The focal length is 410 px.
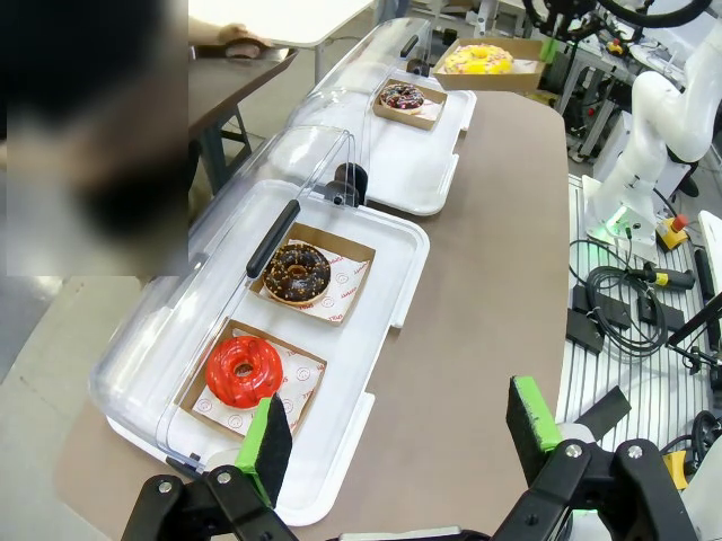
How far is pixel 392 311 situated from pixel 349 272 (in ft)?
0.281

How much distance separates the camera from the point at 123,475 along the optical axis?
0.400m

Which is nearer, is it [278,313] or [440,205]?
[278,313]

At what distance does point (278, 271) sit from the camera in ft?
1.802

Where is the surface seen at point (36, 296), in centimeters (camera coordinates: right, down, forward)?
(-143.4, 9.1, 141.0)

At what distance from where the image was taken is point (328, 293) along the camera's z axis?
564mm

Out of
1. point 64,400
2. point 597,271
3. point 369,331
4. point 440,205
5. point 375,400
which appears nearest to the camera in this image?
point 375,400

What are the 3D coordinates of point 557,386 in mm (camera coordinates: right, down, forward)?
(280, 156, 521)

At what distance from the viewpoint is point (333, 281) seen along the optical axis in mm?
575

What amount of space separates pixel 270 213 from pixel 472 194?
43.1cm

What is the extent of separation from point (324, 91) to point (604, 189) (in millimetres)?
729

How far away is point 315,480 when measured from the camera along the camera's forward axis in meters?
0.422

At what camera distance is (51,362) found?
4.138 ft

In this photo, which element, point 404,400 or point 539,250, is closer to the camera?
point 404,400

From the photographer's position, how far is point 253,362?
0.470 m

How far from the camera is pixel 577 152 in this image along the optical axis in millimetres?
2340

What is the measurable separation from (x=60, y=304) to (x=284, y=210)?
5.205 ft

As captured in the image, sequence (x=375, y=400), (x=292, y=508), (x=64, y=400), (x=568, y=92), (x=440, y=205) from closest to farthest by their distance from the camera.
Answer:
(x=292, y=508), (x=375, y=400), (x=440, y=205), (x=64, y=400), (x=568, y=92)

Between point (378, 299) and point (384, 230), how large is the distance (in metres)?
0.119

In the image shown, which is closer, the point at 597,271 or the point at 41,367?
the point at 597,271

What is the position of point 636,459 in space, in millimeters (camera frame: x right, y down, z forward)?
(76, 50, 86)

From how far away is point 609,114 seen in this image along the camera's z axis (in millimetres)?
2039

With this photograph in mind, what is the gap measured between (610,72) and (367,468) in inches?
91.87
